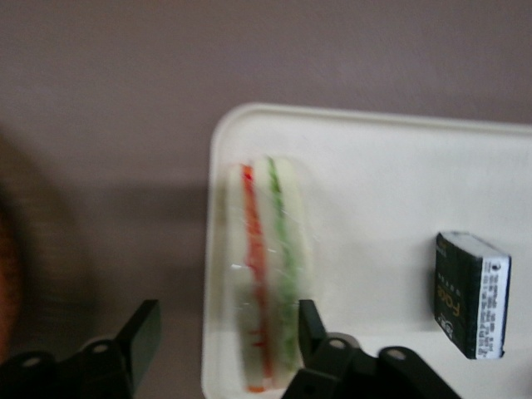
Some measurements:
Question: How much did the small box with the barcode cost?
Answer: I can't tell its price from the photo.

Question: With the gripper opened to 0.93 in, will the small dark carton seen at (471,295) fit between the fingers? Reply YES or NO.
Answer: NO.

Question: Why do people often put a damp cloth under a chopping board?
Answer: It stops the board from sliding around while they cut.

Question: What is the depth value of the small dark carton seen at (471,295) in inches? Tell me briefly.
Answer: 8.4 in from the camera.

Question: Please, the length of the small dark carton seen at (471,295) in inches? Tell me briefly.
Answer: Looks like 3.4 in.

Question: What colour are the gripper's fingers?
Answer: The gripper's fingers are black.

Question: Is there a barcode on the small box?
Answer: Yes, on its white side.

